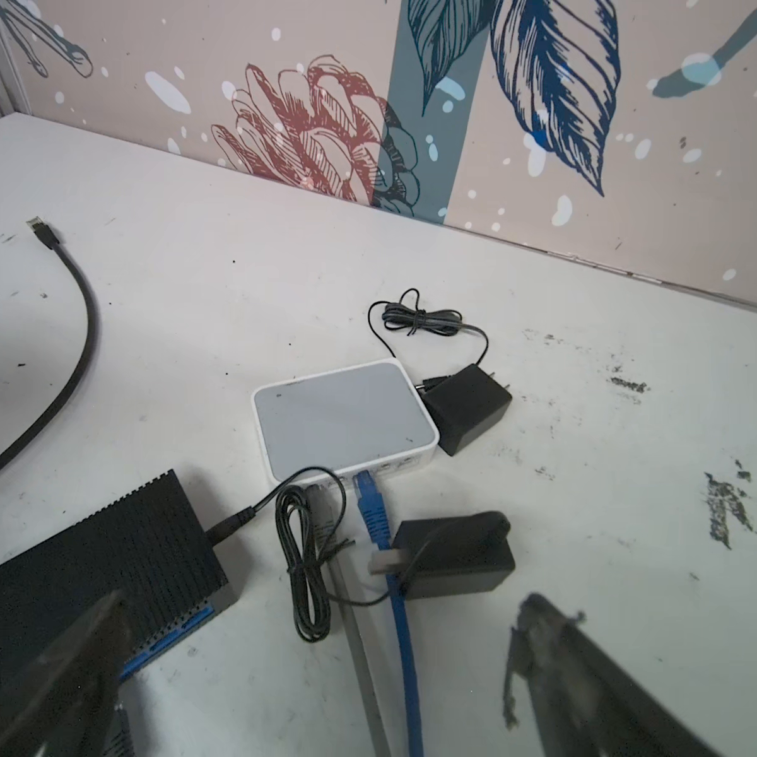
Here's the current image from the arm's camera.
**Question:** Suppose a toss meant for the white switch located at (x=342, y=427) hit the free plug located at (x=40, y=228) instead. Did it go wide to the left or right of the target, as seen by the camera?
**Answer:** left

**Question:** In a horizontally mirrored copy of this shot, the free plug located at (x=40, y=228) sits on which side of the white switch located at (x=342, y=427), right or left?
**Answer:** right

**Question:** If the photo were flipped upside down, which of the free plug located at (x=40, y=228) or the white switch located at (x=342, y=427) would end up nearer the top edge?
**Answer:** the white switch

